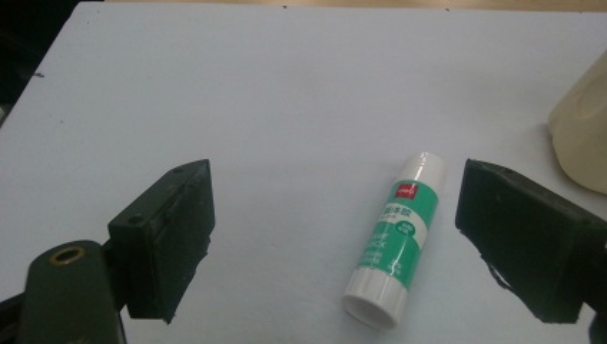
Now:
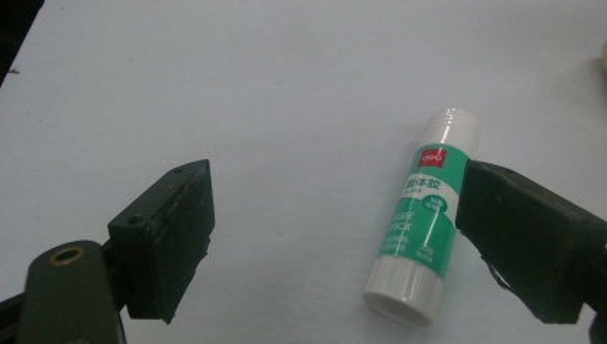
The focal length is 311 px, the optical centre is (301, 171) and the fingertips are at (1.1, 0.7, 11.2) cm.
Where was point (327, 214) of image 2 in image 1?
[315, 230]
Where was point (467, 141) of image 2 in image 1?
[435, 180]
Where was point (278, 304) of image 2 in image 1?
[268, 303]
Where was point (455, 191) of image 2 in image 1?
[423, 219]
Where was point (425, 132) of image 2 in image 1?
[402, 170]
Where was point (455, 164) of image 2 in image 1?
[424, 197]
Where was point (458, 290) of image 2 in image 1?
[420, 303]
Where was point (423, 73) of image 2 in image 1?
[404, 120]
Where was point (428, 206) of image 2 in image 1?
[400, 230]
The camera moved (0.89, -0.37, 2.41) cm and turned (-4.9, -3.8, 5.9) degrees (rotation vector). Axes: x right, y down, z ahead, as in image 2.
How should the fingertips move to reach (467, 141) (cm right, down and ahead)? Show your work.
Same point in image 1: (435, 180)
Lens distortion: small
Without the rotation = (435, 180) rotated by (4.9, 3.8, -5.9) degrees = (459, 138)
Shift in x = 459 - 467 = -8 px, too small to triangulate
Depth by eye ≈ 13.7 cm
Right of the camera = (x - centre x) * depth / focal length = (467 - 301) * 13.7 / 311 = 7.3 cm
Down from the camera = (y - centre y) * depth / focal length = (141 - 171) * 13.7 / 311 = -1.3 cm
From the fingertips = (right, down, depth) - fingertips = (7.3, -1.3, 13.7) - (1.1, 0.7, 11.2) = (6.2, -2.0, 2.5) cm
Between the fingers? no
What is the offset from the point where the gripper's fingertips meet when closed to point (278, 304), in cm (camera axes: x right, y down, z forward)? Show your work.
Same point in image 1: (268, 303)
Lens distortion: small
Without the rotation = (268, 303) rotated by (4.9, 3.8, -5.9) degrees = (301, 274)
Shift in y = 274 - 304 = -30 px
Pixels from centre = 274 - 171 = 103 px
Depth = (focal length * move down - pixels from centre * move ahead) / shift = (311 * (-0.37) - 103 * 2.41) / (-30) = (-115.07 - 248.23) / (-30) = -363.3 / (-30) = 12.1 cm
Right of the camera = (x - centre x) * depth / focal length = (278 - 301) * 12.1 / 311 = -0.9 cm
Down from the camera = (y - centre y) * depth / focal length = (304 - 171) * 12.1 / 311 = 5.2 cm
From the fingertips = (right, down, depth) - fingertips = (-0.9, 5.2, 12.1) - (1.1, 0.7, 11.2) = (-2.0, 4.5, 0.9) cm
Between the fingers? no
